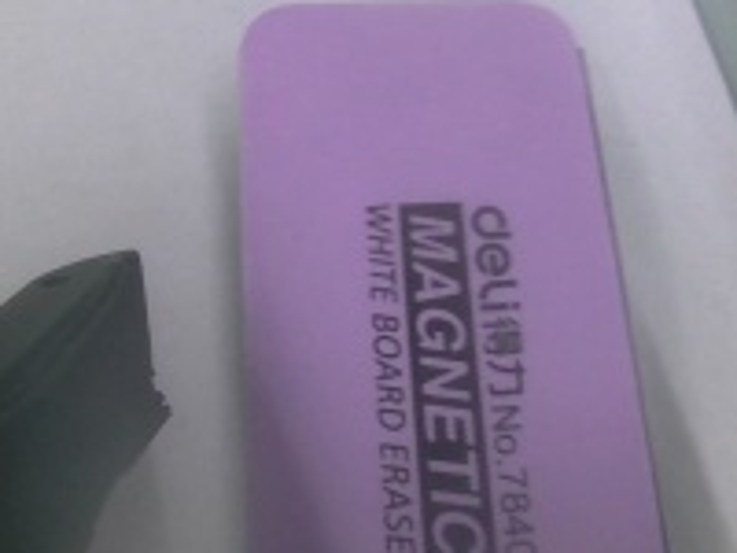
Q1. Where in the image do you see the purple whiteboard eraser, and how far from the camera (in millimeters)? Answer "N/A" if you can't see it.
A1. [455, 348], 101 mm

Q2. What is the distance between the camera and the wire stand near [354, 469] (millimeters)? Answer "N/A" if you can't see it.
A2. N/A

